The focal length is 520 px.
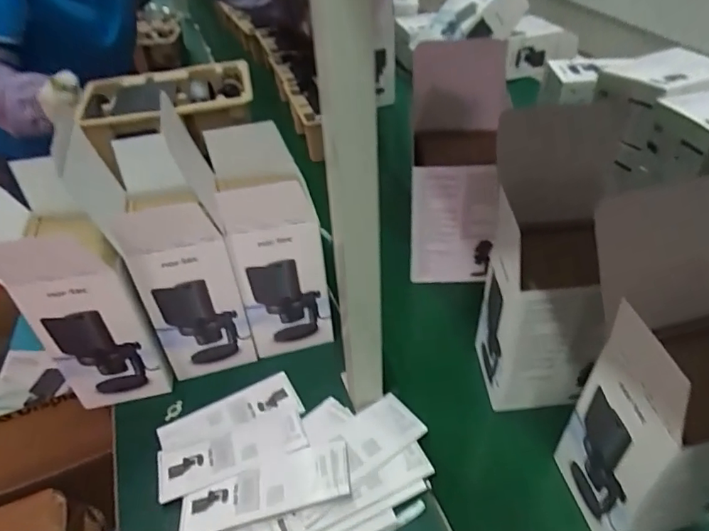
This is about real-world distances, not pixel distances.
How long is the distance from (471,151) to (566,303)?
0.364 m

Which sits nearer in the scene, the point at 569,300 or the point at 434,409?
the point at 569,300

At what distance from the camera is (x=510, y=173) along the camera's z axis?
734mm

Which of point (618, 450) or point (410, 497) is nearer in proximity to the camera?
point (618, 450)

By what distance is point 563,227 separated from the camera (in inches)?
25.07

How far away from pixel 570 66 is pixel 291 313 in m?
0.870

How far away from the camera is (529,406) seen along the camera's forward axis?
0.694 meters

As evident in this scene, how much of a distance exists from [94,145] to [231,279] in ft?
0.795

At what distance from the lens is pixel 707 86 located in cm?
88.2

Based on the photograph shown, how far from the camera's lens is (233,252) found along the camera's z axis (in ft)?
2.104

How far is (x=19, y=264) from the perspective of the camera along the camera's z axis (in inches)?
21.75

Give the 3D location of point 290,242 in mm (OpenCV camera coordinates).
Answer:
(-79, -29, 652)

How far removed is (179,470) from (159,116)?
43.3cm

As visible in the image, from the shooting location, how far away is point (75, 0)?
3.102 ft

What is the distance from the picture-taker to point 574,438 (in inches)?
22.97

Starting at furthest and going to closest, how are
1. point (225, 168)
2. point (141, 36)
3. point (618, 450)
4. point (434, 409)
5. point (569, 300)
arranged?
point (141, 36) → point (434, 409) → point (225, 168) → point (569, 300) → point (618, 450)

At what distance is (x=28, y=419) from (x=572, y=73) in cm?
128.7

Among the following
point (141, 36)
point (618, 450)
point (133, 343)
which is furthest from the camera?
point (141, 36)

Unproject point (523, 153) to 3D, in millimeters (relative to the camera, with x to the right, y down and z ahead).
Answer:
(235, -155, 712)

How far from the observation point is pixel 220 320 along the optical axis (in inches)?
27.87

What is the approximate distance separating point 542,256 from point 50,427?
0.913 m

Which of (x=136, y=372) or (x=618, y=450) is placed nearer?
(x=618, y=450)

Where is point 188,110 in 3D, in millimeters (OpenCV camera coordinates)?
(-212, -198, 674)
